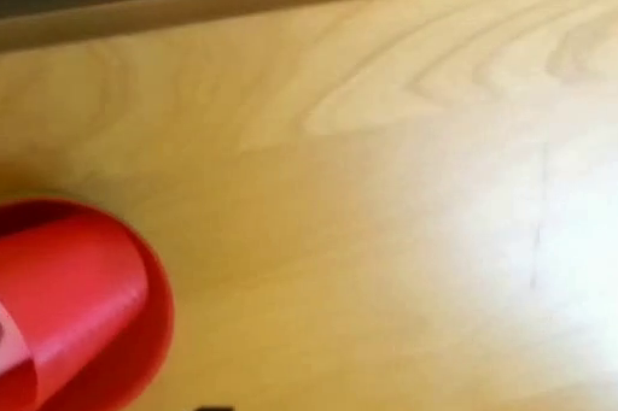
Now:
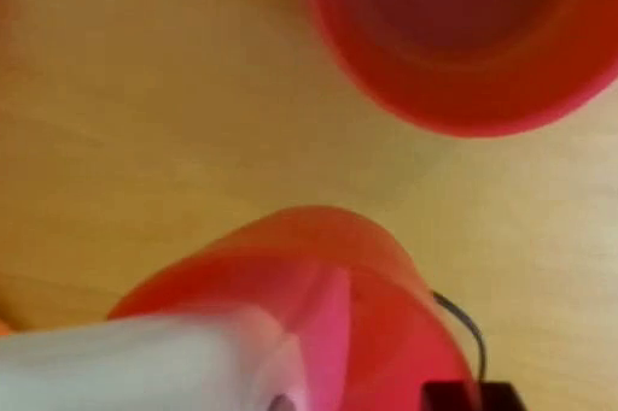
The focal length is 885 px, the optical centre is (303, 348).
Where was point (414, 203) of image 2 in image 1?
out of view
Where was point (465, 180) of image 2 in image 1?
[149, 395]
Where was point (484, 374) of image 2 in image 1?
out of view
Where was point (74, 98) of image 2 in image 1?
out of view
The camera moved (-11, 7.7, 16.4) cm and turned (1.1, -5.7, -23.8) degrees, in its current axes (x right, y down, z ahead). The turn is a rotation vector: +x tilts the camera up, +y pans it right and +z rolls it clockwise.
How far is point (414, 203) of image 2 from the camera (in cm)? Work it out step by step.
In image 1: out of view, so can't triangulate
Depth by eye: about 35.9 cm
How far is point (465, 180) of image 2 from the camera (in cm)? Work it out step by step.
In image 1: (149, 395)
Lens distortion: small
Without the rotation = (149, 395) rotated by (-1.1, 5.7, 23.8) degrees = (227, 363)
Disparity in x = 227 - 465 = -238 px
Pixels from centre = 227 - 303 = -76 px
Depth = (focal length * move right - pixels from centre * move ahead) / disparity = (885 * (-11) - (-76) * 16.4) / (-238) = (-9735 - (-1246.4)) / (-238) = -8488.6 / (-238) = 35.7 cm
